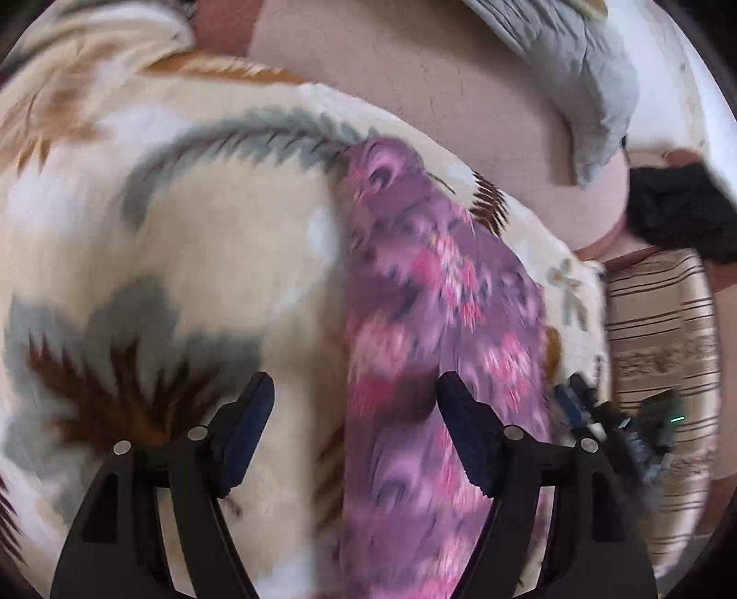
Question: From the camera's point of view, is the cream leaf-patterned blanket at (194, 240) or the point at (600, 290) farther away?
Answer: The point at (600, 290).

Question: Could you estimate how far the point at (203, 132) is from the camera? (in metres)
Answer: About 0.130 m.

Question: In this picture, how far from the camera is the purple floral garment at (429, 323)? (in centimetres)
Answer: Around 12.8 cm.

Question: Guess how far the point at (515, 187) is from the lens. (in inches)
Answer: Maybe 12.7 in.

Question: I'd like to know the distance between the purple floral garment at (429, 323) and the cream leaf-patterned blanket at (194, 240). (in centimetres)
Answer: It's about 11.7 cm.

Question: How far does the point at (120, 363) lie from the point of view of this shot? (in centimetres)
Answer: Its depth is about 8.6 cm.

